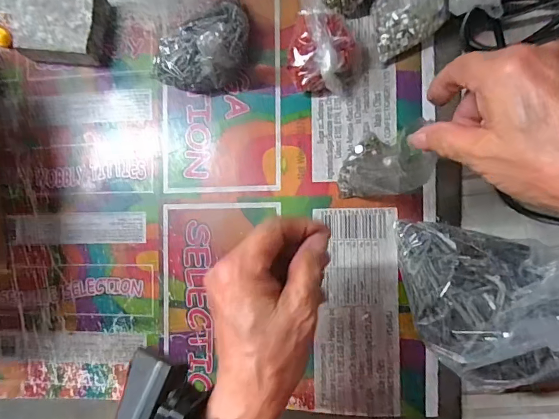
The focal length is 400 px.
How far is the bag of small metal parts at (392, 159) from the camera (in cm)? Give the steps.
Endpoints: (337, 184), (436, 155)
Real span: about 8.6 cm
Span in pixels = sqrt((436 - 337)^2 + (184 - 155)^2) = 103 px
Distance from the camera = focal length * real span / span in pixels = 400 * 8.6 / 103 = 33.4 cm
